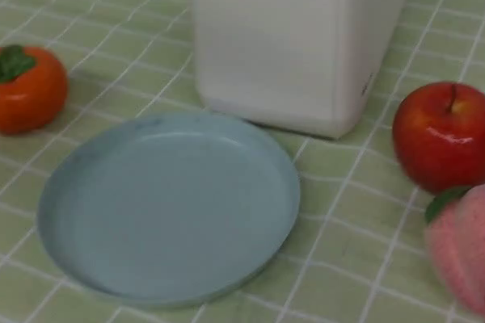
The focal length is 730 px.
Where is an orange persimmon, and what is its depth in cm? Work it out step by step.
Position in the image: (10, 88)
Edges: (3, 46), (19, 134)
Size in pixels = √((19 - 3)² + (134 - 46)²) = 89 px
Physical size ≈ 7.9 cm
Depth = focal length · physical size / size in pixels = 730 · 7.9 / 89 = 64.8 cm
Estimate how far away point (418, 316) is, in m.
0.464
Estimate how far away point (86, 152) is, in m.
0.583
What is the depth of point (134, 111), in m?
0.646
